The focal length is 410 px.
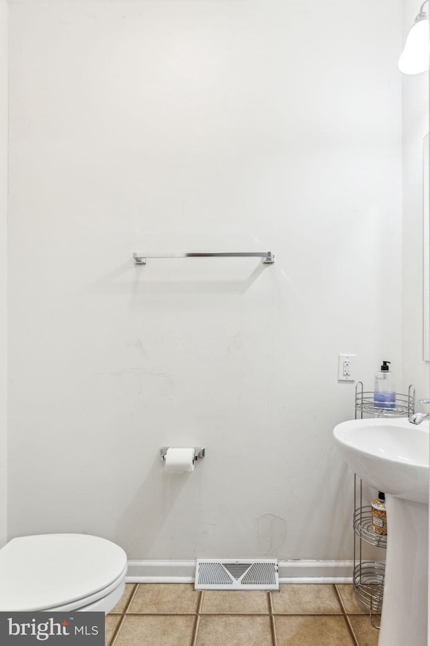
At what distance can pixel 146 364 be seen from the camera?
1.66 metres

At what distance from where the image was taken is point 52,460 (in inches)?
65.4

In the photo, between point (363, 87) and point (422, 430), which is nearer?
point (422, 430)

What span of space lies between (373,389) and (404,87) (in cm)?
121

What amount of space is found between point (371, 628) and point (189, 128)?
6.42ft

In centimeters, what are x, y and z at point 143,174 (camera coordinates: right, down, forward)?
(-29, -61, 166)

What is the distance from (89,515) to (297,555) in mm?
857

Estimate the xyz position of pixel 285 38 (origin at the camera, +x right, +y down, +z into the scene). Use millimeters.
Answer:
(287, -1149, 1644)

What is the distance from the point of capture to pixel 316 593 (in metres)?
1.56

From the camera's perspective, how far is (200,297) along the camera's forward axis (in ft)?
5.42

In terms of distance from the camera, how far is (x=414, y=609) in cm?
112

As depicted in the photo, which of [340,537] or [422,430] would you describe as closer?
[422,430]

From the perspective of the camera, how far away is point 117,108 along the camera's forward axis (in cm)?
166

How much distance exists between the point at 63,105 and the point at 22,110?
17 centimetres

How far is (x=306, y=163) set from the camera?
1.65 metres

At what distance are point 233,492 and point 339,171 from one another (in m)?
1.37

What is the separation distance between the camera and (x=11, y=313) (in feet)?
5.47

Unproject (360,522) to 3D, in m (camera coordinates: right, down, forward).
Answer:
(0.57, 0.78, 1.59)

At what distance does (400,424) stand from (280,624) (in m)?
0.80

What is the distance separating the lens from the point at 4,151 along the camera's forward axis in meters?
1.65
